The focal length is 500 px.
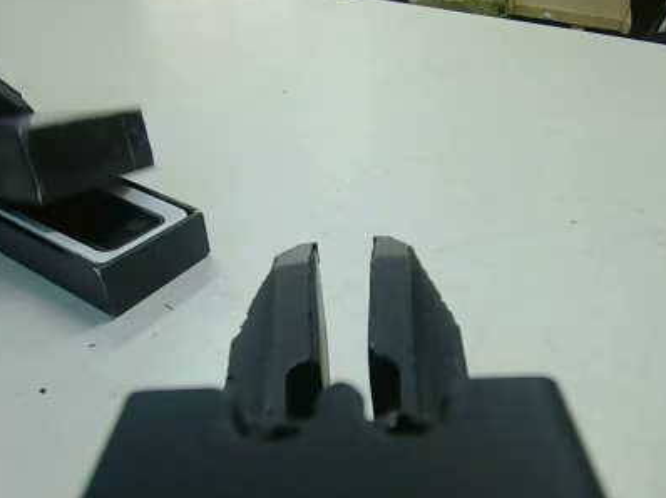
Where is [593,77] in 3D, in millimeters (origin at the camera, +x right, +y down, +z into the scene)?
(223, -147, 424)

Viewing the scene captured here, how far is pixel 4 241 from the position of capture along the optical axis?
20.9 cm

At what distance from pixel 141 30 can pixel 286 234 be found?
41.3 centimetres

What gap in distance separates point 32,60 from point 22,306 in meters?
0.349

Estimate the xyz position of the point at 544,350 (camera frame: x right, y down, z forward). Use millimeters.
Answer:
(75, 36, 170)

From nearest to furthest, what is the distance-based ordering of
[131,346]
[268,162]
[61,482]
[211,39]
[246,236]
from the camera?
[61,482] < [131,346] < [246,236] < [268,162] < [211,39]

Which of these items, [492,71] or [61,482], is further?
[492,71]

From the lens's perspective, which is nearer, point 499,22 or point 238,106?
point 238,106

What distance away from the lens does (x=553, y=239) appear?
0.227 metres

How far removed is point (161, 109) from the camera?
0.360 meters

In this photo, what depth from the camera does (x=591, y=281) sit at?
203 mm

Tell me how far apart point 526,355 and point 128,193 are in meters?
0.173

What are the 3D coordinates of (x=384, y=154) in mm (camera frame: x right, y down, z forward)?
(31, -57, 302)

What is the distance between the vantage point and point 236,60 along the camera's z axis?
0.454m

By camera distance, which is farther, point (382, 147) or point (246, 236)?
point (382, 147)

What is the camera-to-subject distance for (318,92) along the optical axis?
391mm

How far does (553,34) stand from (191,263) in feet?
1.700

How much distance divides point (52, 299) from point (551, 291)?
19.5 centimetres

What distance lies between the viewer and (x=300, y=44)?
50.7 cm

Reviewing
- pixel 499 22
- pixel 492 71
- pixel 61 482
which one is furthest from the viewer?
pixel 499 22

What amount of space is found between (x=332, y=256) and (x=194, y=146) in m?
0.142

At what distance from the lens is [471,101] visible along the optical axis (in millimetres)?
378

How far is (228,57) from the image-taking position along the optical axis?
464 mm
